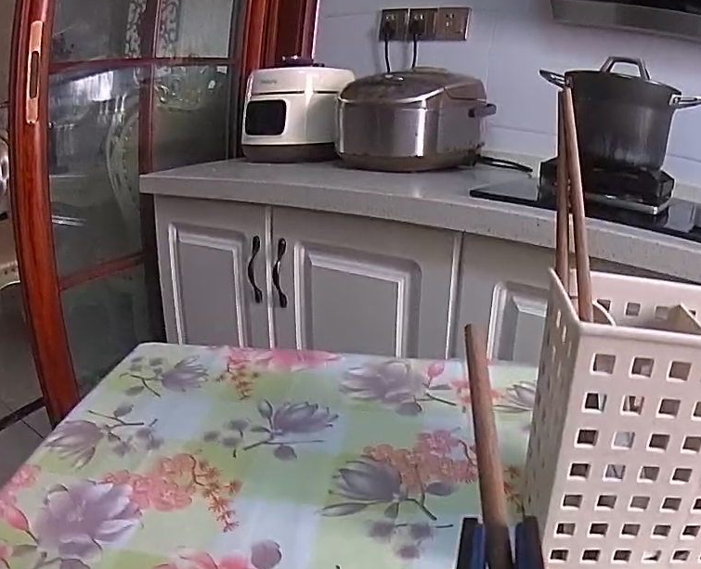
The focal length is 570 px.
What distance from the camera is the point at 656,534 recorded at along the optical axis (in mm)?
234

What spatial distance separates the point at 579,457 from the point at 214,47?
62.28 inches

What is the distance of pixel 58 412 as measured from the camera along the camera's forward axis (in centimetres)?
126.7

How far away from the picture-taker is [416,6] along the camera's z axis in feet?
4.57

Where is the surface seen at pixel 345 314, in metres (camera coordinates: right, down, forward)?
(-0.008, 0.051, 1.002)

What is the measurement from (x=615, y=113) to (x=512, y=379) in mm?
591

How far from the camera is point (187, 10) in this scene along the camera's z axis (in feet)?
4.59

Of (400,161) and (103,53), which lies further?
(103,53)

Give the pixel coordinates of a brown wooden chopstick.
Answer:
[494,493]

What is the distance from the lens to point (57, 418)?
1273 millimetres

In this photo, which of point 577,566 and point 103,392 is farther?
point 103,392

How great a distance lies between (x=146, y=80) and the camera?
4.482 feet

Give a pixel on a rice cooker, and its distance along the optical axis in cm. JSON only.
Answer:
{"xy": [411, 122], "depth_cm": 108.4}

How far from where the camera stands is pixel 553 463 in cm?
23.8

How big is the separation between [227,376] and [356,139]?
72.9 centimetres

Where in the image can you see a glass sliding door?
(133, 159)

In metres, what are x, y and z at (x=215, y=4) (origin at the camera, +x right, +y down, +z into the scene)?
(-0.423, -0.800, 1.474)

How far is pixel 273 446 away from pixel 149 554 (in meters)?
0.13

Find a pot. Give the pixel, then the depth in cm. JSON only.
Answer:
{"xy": [620, 122], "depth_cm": 84.5}

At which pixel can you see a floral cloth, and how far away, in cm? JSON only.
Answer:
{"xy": [178, 530], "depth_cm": 30.6}

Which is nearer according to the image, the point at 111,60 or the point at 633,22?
the point at 633,22

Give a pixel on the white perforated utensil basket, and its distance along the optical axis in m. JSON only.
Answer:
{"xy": [664, 478], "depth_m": 0.221}

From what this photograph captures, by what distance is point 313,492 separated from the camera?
339 millimetres
